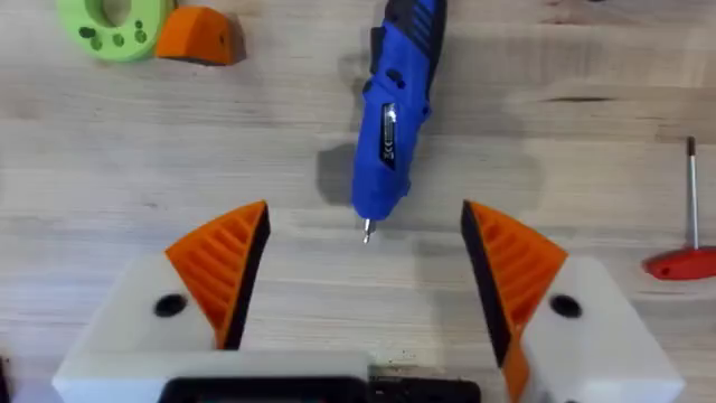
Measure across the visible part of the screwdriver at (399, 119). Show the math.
Physical size ~ 4.5 cm
Opposite edges: (364, 115), (422, 123)
Apparent size = sqrt((422 - 364)**2 + (123 - 115)**2) = 59 px
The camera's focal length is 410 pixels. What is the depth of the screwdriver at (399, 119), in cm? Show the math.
Distance = focal length * physical size / apparent size = 410 * 4.5 / 59 = 31.3 cm
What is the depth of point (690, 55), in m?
0.330
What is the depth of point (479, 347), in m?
0.404
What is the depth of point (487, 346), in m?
0.403
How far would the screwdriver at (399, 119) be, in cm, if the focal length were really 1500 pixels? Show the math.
Distance = focal length * physical size / apparent size = 1500 * 4.5 / 59 = 114.4 cm
